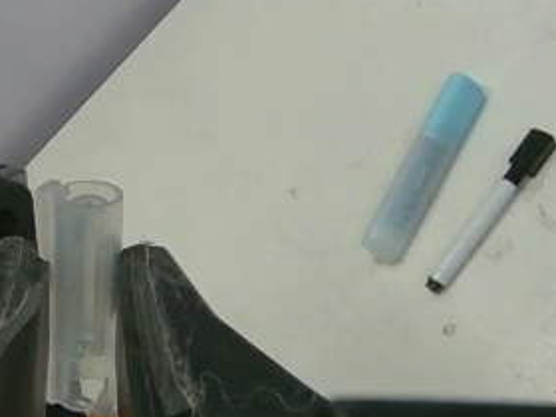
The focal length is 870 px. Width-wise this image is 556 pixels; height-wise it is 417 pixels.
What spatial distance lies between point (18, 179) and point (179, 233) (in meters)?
0.39

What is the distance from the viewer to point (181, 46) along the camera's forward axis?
68.1 centimetres

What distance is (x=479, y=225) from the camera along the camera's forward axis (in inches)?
19.46

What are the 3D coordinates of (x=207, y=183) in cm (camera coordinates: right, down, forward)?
(-5.1, -1.8, 60.3)

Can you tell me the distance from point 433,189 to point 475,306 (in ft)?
0.24

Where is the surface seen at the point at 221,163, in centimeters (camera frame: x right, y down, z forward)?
(-4.1, -3.1, 60.4)

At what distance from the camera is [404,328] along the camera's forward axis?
48.9 cm

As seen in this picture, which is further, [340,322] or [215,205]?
[215,205]

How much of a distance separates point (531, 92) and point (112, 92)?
0.33 meters

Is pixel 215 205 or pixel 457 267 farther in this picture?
pixel 215 205

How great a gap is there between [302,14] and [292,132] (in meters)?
0.10

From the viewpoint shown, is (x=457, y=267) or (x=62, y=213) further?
(x=457, y=267)

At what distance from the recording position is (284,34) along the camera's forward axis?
0.64m

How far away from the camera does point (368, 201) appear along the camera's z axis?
0.54m

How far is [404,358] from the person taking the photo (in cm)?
48.1

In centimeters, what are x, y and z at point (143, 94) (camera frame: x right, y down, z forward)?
(-10.7, -9.1, 67.8)

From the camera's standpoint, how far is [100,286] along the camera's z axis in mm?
139

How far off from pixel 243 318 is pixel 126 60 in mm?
276

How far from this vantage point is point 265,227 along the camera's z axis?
562 mm

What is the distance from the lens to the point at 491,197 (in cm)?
50.0

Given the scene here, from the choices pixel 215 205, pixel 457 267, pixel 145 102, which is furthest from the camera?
pixel 145 102

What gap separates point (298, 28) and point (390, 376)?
10.55 inches

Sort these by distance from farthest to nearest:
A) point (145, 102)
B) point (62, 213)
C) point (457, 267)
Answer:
point (145, 102)
point (457, 267)
point (62, 213)
